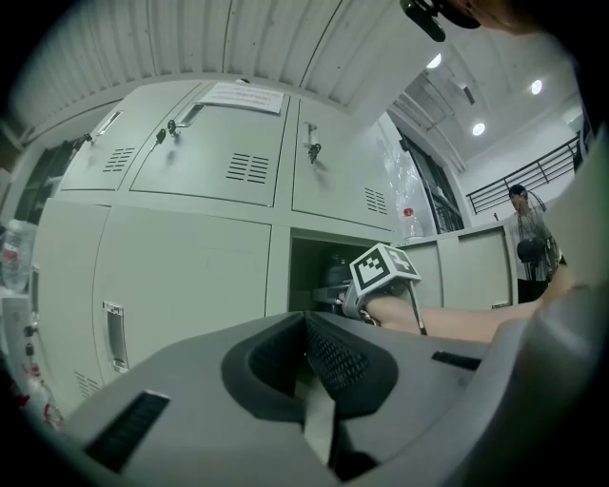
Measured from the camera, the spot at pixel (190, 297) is 15.8 centimetres away.
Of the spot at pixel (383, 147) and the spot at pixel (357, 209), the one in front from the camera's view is the spot at pixel (357, 209).
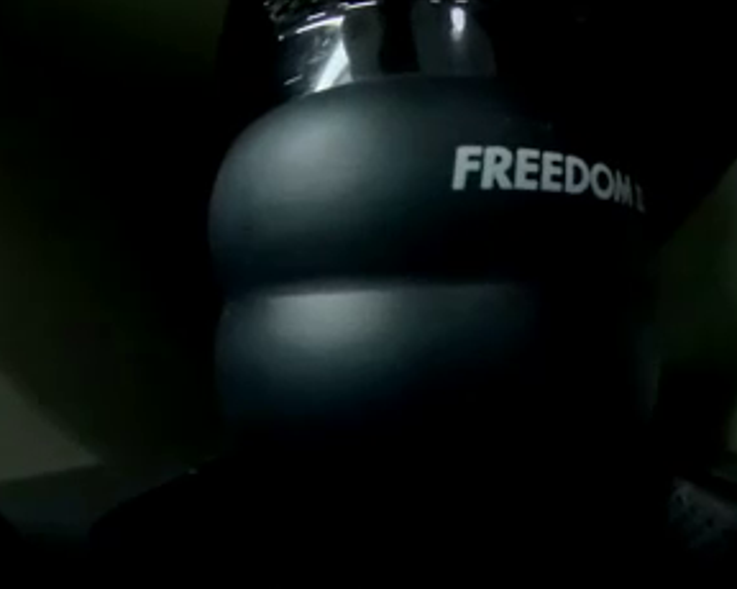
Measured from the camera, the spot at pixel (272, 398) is 8.6 centimetres away.
